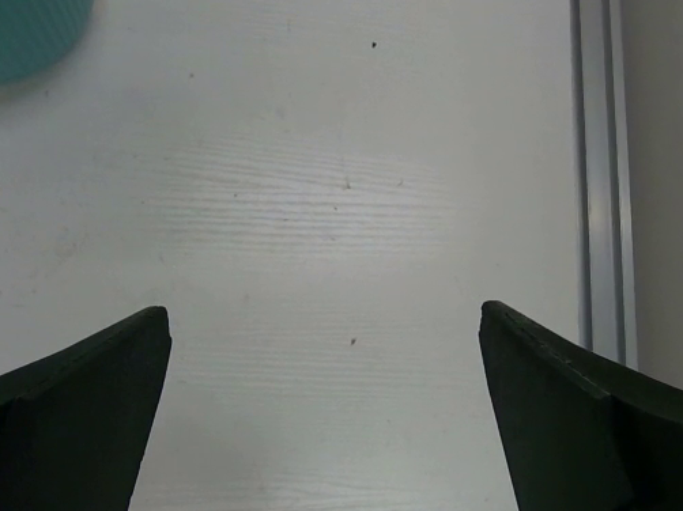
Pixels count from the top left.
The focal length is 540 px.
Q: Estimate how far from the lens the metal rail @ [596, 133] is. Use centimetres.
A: 42 centimetres, roughly.
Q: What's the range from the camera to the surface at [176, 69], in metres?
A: Close to 0.34 metres.
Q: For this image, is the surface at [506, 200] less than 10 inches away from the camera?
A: Nope
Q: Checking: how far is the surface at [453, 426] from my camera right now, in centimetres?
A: I'd say 36 centimetres.
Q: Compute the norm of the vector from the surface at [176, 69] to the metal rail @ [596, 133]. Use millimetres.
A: Just about 318 millimetres.
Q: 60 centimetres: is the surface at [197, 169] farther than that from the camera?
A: Nope
